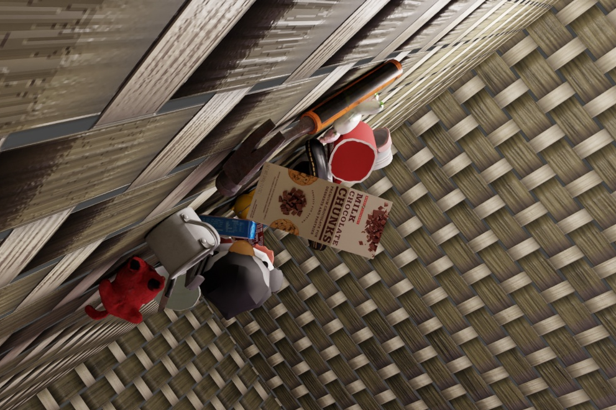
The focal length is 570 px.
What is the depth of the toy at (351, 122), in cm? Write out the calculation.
Edges: (319, 141), (380, 100)
True span parallel to the image plane: about 12.3 cm
Span in the image = sqrt((380 - 319)^2 + (141 - 100)^2) = 73 px
Depth = focal length * true span / span in the image = 570 * 12.3 / 73 = 96.0 cm
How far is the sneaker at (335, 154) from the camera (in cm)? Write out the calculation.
Edges: (289, 167), (392, 143)
True span parallel to the image plane: about 21.0 cm
Span in the image = sqrt((392 - 289)^2 + (167 - 143)^2) = 106 px
Depth = focal length * true span / span in the image = 570 * 21.0 / 106 = 112.9 cm
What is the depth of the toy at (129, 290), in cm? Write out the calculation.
Edges: (137, 256), (95, 319)
True span parallel to the image plane: about 12.1 cm
Span in the image = sqrt((137 - 95)^2 + (319 - 256)^2) = 76 px
Depth = focal length * true span / span in the image = 570 * 12.1 / 76 = 90.8 cm
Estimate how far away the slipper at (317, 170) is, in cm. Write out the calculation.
Edges: (309, 139), (320, 250)
True span parallel to the image plane: about 21.0 cm
Span in the image = sqrt((320 - 309)^2 + (250 - 139)^2) = 112 px
Depth = focal length * true span / span in the image = 570 * 21.0 / 112 = 106.9 cm
